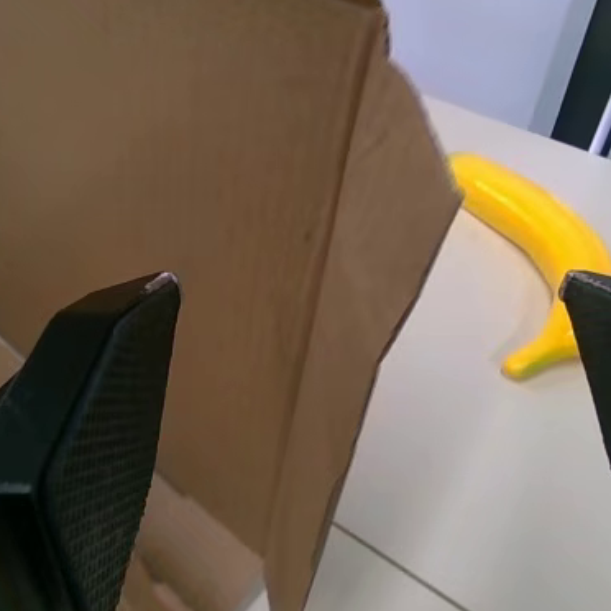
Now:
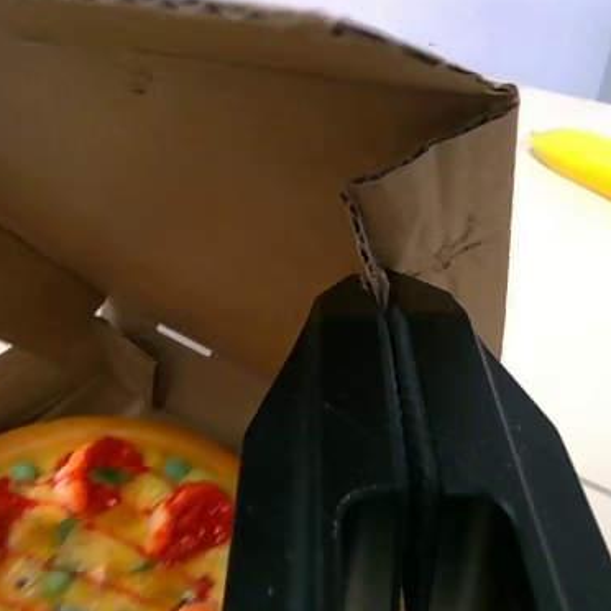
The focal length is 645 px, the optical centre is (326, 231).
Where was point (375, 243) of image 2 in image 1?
moved
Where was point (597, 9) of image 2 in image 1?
[537, 33]
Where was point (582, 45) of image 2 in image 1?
[520, 68]
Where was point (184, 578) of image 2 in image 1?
out of view
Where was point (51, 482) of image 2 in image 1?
out of view
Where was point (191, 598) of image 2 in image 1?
out of view
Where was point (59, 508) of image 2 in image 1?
out of view
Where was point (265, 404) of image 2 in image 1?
on the gripper
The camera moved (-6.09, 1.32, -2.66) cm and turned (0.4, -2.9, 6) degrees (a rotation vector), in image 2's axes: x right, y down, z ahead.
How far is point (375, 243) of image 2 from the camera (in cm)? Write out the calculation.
Same point in image 1: it moved, so can't triangulate
Depth ≈ 8.5 cm
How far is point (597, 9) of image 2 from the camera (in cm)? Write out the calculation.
Same point in image 1: (537, 33)
Lens distortion: small
Without the rotation = (537, 33) rotated by (-0.4, 2.9, -6) degrees = (551, 12)
Parallax in x = 551 - 597 = -46 px
Pixels from centre = 551 - 326 = 225 px
Depth = (focal length * move right - pixels from centre * move ahead) / parallax = (645 * (-6.09) - 225 * (-2.66)) / (-46) = (-3928.05 - (-598.5)) / (-46) = -3329.55 / (-46) = 72.4 cm
